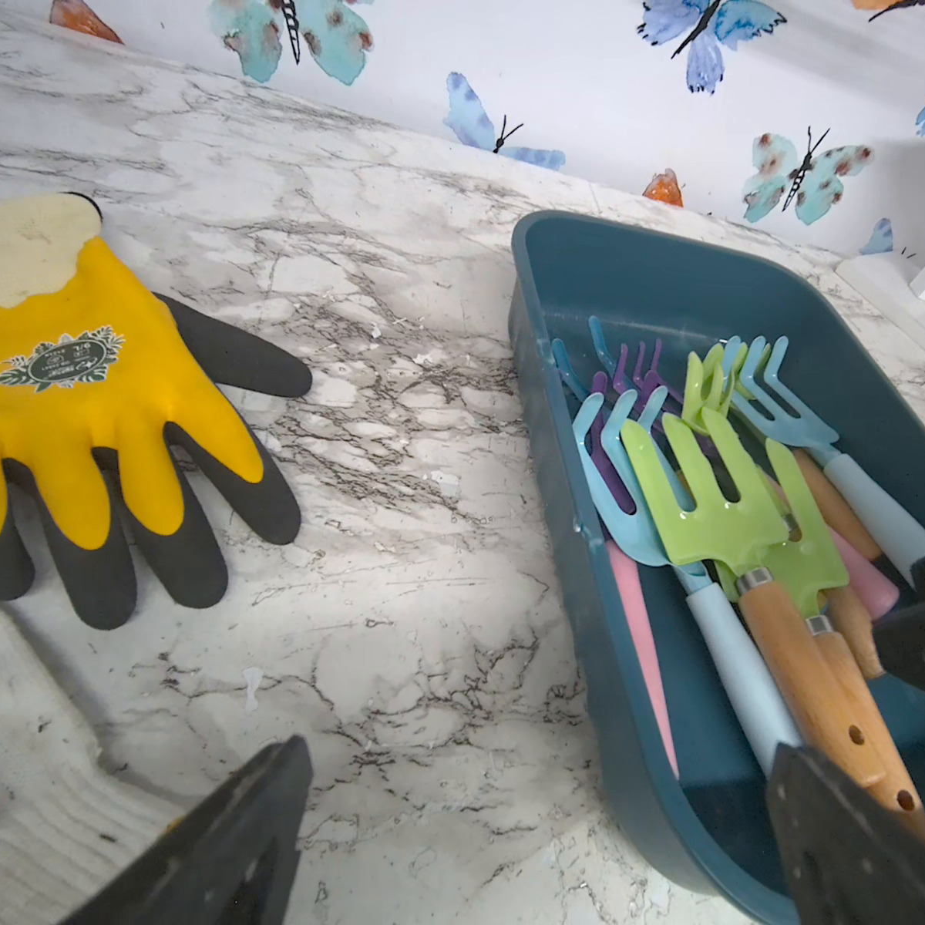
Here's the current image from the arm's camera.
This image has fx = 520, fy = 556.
(1) What vertical direction in the picture is the dark teal storage box near (694,272) from the gardening glove near (61,449), up or down?
Solution: up
(2) hey, in this photo is the dark teal storage box near (694,272) on the left or right side of the gardening glove near (61,449)?
Solution: right
(3) To reach where the gardening glove near (61,449) sits, must the dark teal storage box near (694,272) move closer to the camera or farther from the camera?
Solution: closer
